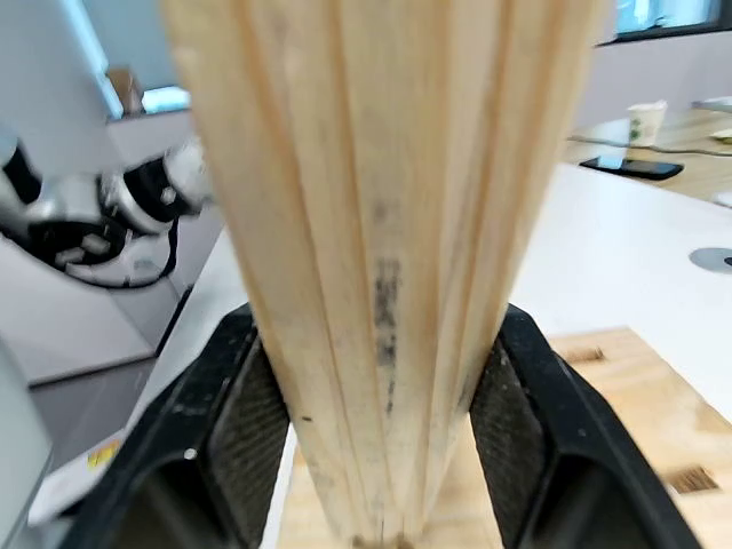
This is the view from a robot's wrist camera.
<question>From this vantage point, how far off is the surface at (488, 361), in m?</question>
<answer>Around 0.071 metres.</answer>
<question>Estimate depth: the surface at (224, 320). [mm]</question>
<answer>About 70 millimetres from the camera.</answer>
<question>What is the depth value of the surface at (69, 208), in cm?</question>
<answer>Roughly 29.0 centimetres from the viewpoint.</answer>
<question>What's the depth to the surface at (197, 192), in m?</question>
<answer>Roughly 0.317 metres from the viewpoint.</answer>
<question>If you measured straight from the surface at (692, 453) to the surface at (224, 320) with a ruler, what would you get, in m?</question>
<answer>~0.248 metres</answer>
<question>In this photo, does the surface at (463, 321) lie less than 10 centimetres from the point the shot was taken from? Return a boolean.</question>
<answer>true</answer>
